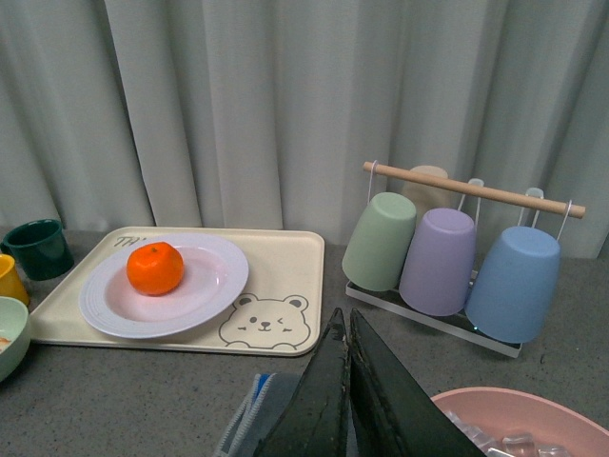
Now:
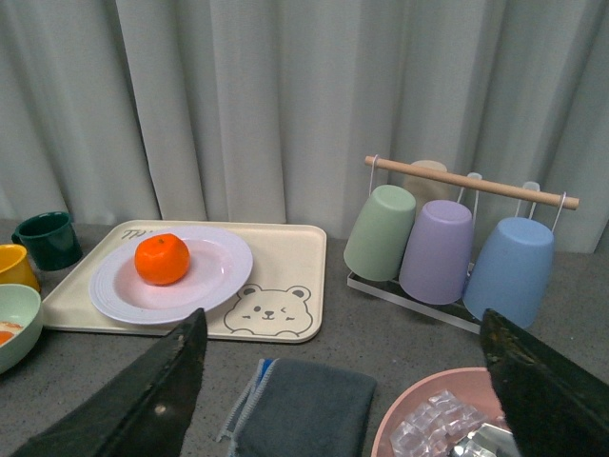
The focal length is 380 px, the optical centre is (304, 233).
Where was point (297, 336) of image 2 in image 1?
[294, 349]
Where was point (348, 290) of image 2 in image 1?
[347, 299]
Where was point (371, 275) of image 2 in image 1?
[370, 285]
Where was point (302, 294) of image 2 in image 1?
[299, 304]
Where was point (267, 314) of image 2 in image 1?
[264, 325]
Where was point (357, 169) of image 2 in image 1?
[355, 174]
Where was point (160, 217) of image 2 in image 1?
[154, 223]
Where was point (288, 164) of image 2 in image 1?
[285, 169]
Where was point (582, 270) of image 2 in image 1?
[586, 277]
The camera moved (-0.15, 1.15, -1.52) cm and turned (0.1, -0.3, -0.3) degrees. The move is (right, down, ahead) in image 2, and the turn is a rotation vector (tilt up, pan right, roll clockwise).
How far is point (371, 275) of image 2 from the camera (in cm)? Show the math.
Same point in image 1: (370, 285)
Lens distortion: small
With the camera's turn undone = (370, 285) rotated by (-0.1, 0.3, 0.3) degrees = (372, 286)
Disparity in y = 286 − 275 = 11 px
Pixels from centre = 286 − 233 = 53 px
Depth = (focal length × move down − pixels from centre × move ahead) / disparity = (380 × 1.15 − 53 × (-1.52)) / 11 = (437 − (-80.56)) / 11 = 517.56 / 11 = 47.1 cm
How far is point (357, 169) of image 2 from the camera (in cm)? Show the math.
Same point in image 1: (355, 174)
Lens distortion: small
With the camera's turn undone = (355, 174) rotated by (-0.1, 0.3, 0.3) degrees = (357, 175)
Disparity in y = 175 − 169 = 6 px, too small to triangulate
Depth by eye ≈ 60.1 cm
